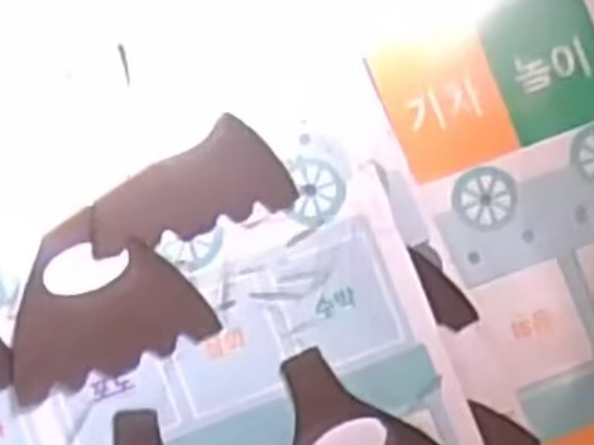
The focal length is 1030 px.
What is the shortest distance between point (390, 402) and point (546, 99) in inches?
8.22

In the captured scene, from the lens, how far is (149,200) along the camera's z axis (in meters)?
0.606

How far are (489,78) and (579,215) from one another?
9.9 centimetres

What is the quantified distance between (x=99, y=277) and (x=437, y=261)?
20.1 centimetres

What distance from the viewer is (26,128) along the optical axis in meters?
0.603

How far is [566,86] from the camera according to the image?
648mm

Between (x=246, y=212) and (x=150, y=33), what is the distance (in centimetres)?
12.1

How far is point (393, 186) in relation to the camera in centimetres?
62.5

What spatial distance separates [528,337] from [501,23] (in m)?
0.192

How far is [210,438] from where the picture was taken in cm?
59.5

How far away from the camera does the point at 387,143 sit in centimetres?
62.8

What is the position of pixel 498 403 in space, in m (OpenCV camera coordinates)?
(0.118, 0.107, 0.611)

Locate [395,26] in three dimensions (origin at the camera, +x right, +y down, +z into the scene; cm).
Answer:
(5.9, -11.9, 63.9)

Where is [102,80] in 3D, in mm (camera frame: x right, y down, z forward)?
(-116, -85, 612)

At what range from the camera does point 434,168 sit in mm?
633

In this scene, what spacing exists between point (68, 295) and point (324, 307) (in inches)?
5.96

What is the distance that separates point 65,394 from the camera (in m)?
0.589

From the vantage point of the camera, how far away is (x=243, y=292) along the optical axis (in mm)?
606
